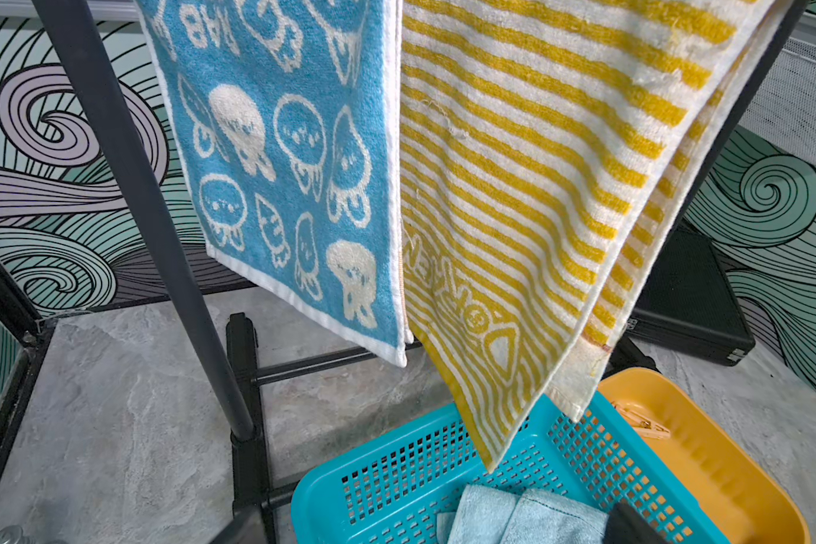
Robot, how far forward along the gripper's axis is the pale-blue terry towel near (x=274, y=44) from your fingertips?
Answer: 19.9 cm.
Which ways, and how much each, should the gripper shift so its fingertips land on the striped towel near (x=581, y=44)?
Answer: Right 6.8 cm; up 10.1 cm; forward 14.9 cm.
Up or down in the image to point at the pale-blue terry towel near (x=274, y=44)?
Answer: Up.
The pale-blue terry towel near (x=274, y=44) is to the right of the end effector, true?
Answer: No.
